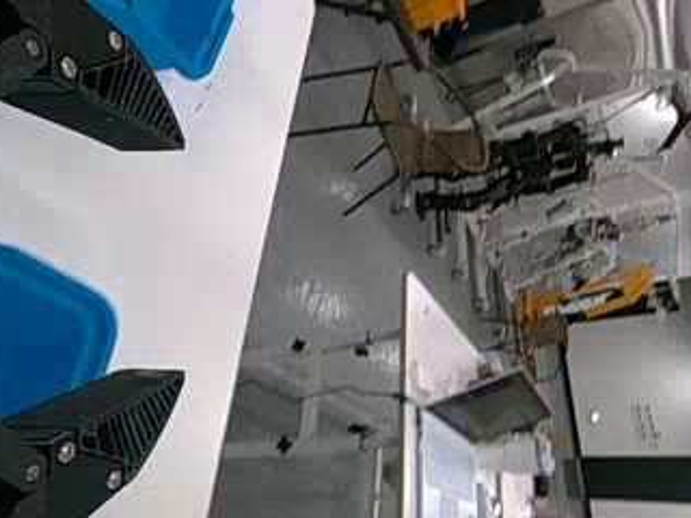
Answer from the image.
<question>How far away does the point at (255,346) sit from the point where this was shot? Measure in centimetres. Reply in plain English.</question>
<answer>It's 169.6cm away.</answer>
<question>Report the depth value at the point at (283,162). Measure in centimetres. Reply in plain English.</question>
<answer>Maybe 208.8cm.</answer>
<question>At what distance from the camera does the point at (255,236) appear? Measure in centimetres. Reply in plain English.</question>
<answer>Close to 55.0cm.</answer>
<question>Okay, the point at (378,441) versus the point at (253,162): which one's closer to the camera? Reply in plain English.</question>
<answer>Should be the point at (253,162).</answer>
<question>Please determine whether the point at (217,93) is closer to the camera than the point at (296,145).</question>
<answer>yes</answer>
<question>Can you estimate how far the point at (296,145) is from the point at (255,236)? Measure in centimetres. Reply in plain English.</question>
<answer>The distance is about 174.8cm.</answer>
